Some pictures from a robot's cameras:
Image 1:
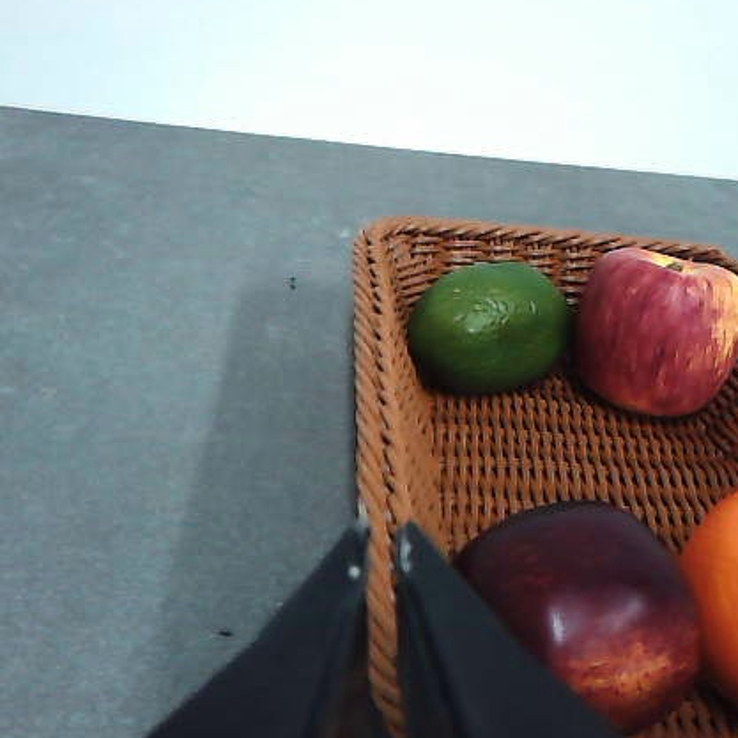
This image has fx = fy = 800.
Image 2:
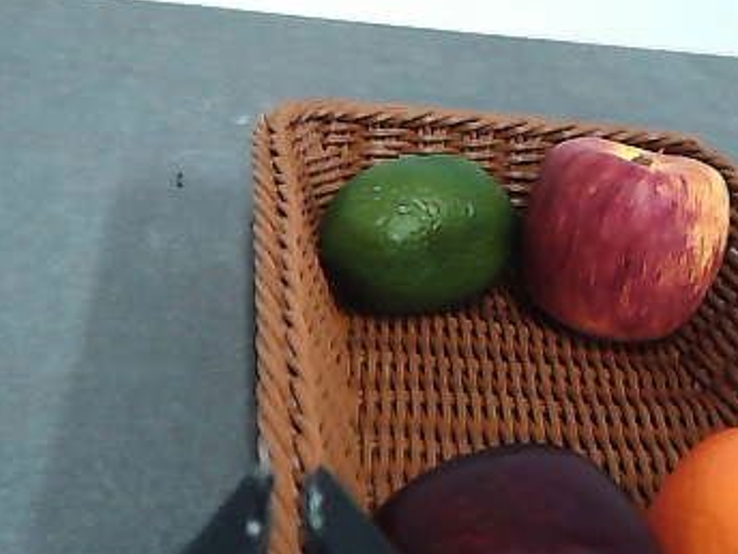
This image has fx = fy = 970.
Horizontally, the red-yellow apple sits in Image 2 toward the right.
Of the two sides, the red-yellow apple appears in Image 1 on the right.
